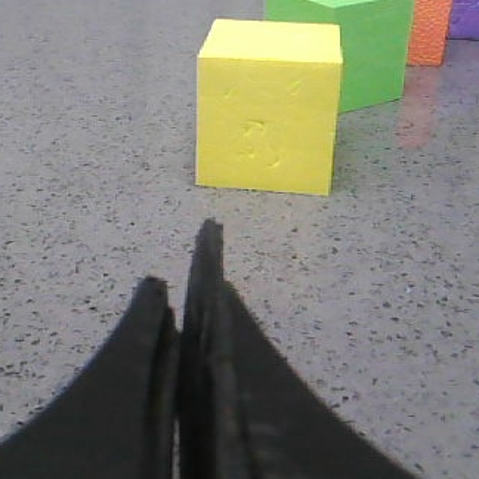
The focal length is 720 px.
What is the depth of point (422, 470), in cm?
18.8
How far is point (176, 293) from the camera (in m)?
0.258
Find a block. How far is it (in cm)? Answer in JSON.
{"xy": [269, 74], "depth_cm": 30.1}
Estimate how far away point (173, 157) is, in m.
0.356
